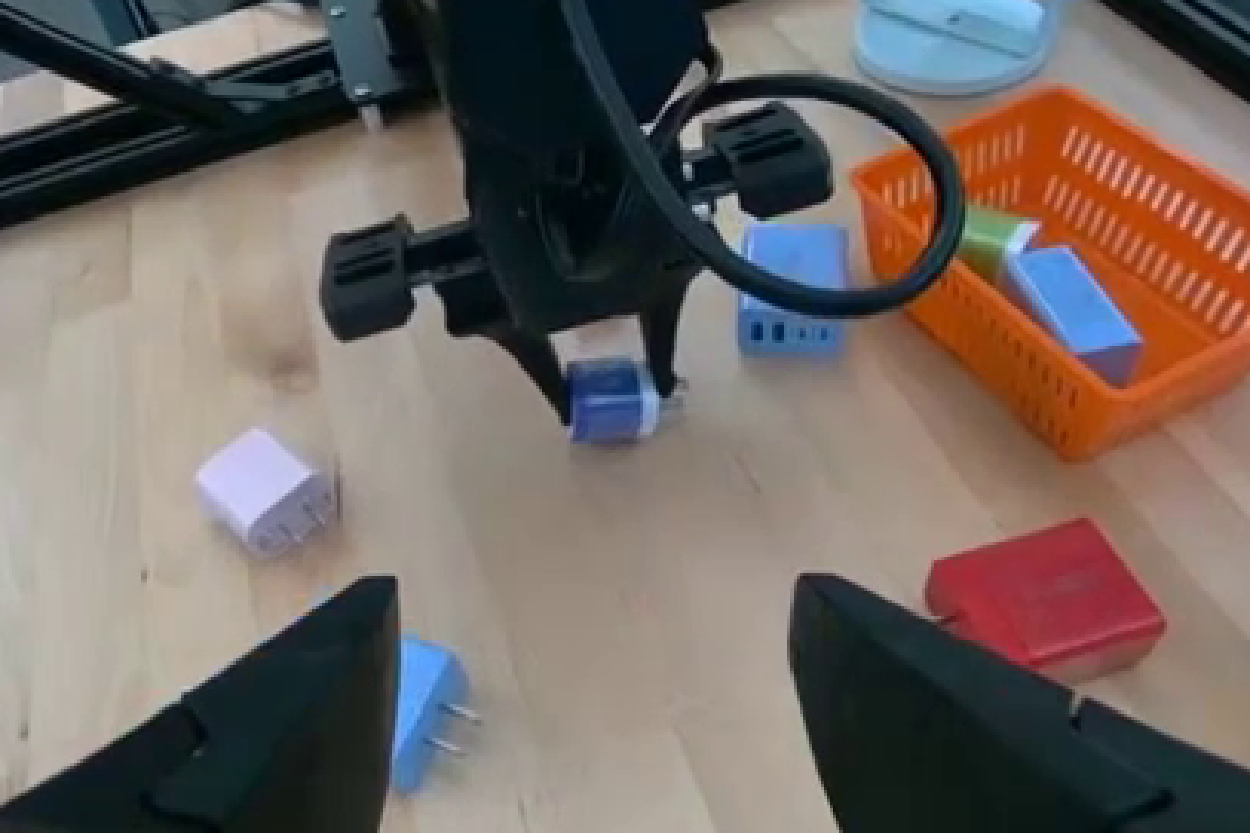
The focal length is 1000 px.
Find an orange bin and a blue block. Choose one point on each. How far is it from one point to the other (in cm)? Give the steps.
Orange bin: at (1214, 271), depth: about 39.4 cm
Blue block: at (1052, 286), depth: about 37.5 cm
Offset in the image plane: about 7.6 cm
Depth offset = 39.4 - 37.5 = 1.9 cm
Distance = sqrt(offset in the image plane^2 + depth offset^2) = sqrt(7.6^2 + 1.9^2) = 7.8 cm
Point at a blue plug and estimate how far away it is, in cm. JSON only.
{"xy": [433, 690], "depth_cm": 34.0}
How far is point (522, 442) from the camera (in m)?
0.434
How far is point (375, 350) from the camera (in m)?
0.486
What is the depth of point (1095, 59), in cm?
53.3
